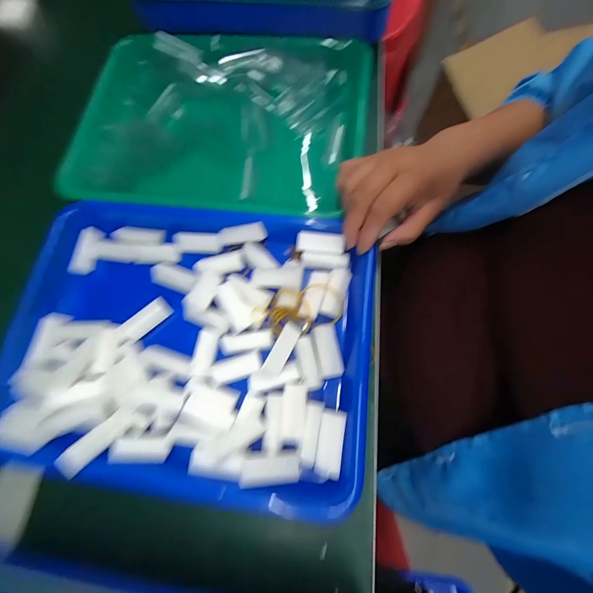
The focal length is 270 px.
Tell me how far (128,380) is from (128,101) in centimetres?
34.8

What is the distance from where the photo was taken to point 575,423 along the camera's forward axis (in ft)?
0.479

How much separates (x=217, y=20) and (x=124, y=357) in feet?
1.349

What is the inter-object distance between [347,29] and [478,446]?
0.452m

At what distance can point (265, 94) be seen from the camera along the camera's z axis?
1.052 ft

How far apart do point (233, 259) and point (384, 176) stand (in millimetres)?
159

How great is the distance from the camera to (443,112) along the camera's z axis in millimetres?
729

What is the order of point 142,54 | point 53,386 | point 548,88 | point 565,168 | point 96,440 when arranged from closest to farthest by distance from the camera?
point 565,168 → point 96,440 → point 53,386 → point 548,88 → point 142,54

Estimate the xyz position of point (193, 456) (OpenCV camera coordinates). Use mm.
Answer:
(-83, 130, 216)

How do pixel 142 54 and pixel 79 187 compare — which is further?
pixel 142 54

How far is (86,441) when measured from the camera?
0.702 ft

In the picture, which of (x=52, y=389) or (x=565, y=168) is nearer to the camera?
(x=565, y=168)

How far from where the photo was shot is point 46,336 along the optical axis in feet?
0.830

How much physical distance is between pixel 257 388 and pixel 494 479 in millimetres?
191

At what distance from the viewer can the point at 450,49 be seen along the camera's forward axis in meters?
1.387

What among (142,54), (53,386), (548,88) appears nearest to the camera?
(53,386)

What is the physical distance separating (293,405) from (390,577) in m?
0.467

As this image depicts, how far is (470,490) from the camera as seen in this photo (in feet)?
0.700

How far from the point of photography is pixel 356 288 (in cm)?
25.9

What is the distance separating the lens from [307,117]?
31.8cm

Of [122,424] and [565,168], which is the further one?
[122,424]

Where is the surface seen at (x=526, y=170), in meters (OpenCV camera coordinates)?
(0.183, -0.101, 0.212)

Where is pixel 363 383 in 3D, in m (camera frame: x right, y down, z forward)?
(0.060, 0.077, 0.235)
